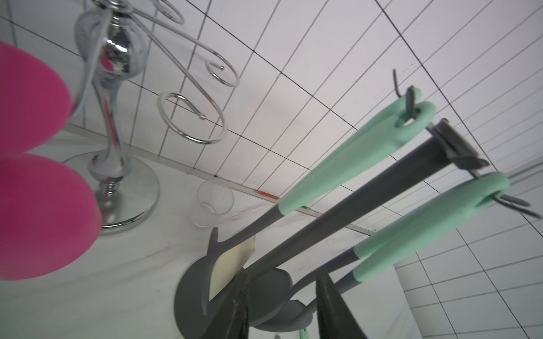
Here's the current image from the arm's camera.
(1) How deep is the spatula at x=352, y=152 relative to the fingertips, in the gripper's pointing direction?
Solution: Approx. 4.9 cm.
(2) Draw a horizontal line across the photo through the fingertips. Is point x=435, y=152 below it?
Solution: No.
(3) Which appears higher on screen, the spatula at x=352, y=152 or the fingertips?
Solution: In the picture, the spatula at x=352, y=152 appears higher than the fingertips.
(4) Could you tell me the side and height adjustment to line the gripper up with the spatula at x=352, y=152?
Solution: Jog 4.5 cm to the right and 4.3 cm up.
